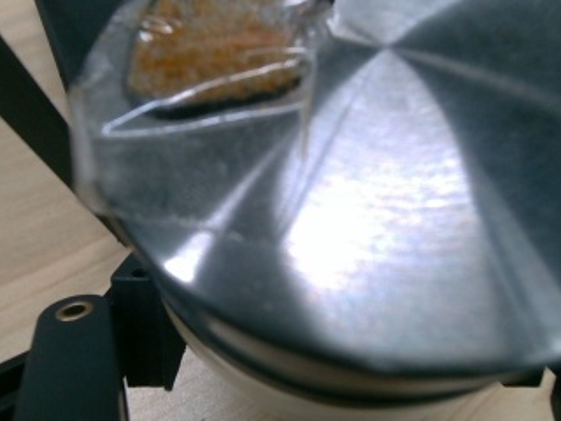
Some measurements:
In this image, the depth of pixel [6, 276] is roughly 123 millimetres.
In this image, the depth of pixel [74, 218] is roughly 134 millimetres.
In this image, the depth of pixel [51, 28] is roughly 222 millimetres.
In this image, the depth of pixel [46, 64] is roughly 211 millimetres.
In this image, the depth of pixel [18, 174] is roughly 145 millimetres.
